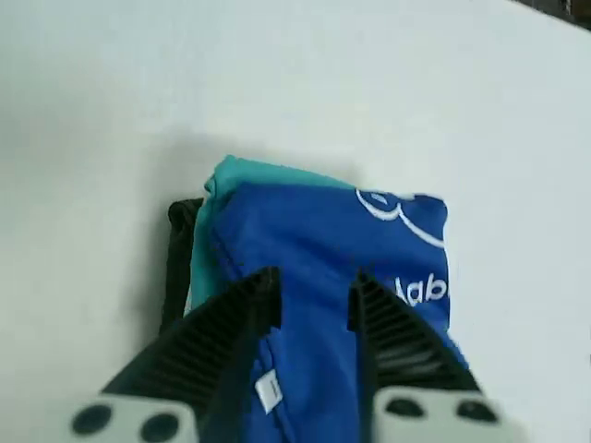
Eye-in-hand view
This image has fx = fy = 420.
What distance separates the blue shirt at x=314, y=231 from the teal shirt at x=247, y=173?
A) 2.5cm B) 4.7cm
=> B) 4.7cm
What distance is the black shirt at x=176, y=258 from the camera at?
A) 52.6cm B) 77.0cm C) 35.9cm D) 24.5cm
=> D) 24.5cm
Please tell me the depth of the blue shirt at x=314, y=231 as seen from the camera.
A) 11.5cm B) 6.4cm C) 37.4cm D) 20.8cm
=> D) 20.8cm
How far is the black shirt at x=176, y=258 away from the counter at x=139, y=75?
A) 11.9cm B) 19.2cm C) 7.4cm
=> A) 11.9cm
